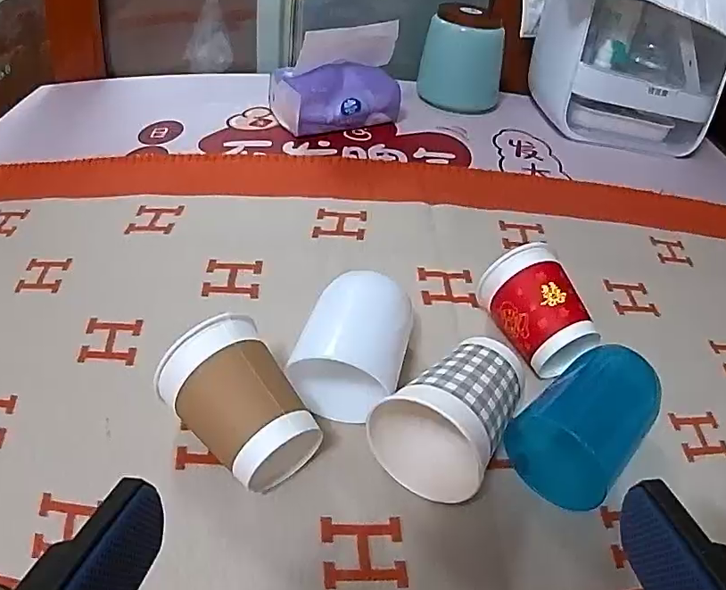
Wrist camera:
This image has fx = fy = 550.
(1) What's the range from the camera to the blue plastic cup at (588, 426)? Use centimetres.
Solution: 27.7
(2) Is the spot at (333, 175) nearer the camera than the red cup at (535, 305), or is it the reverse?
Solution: red cup at (535, 305)
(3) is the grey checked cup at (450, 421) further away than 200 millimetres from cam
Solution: yes
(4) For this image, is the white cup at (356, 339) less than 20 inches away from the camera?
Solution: yes
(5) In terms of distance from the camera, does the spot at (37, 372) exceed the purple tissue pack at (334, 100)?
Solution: no
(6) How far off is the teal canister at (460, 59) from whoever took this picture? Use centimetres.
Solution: 64.8
